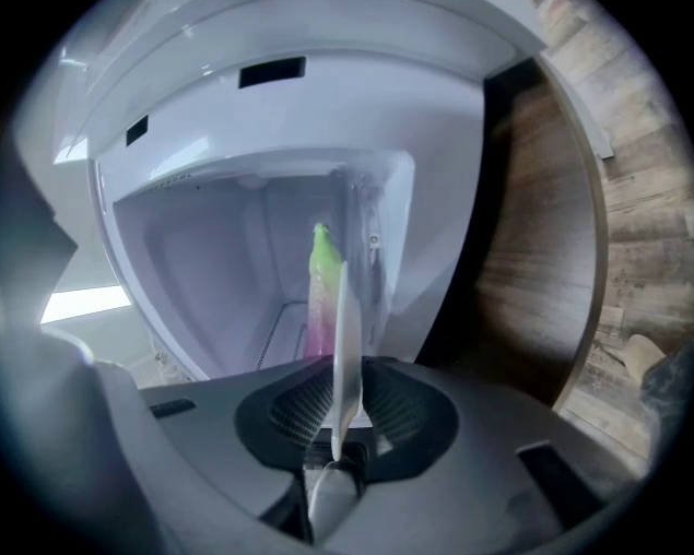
| deeper object, the spot at (273, 332) vs the spot at (233, 355) | The spot at (273, 332). |
| Euclidean distance the spot at (204, 354) to the spot at (418, 275) | 21.2 cm. |
| lens-to-spot at (297, 357) distance | 29.6 cm. |
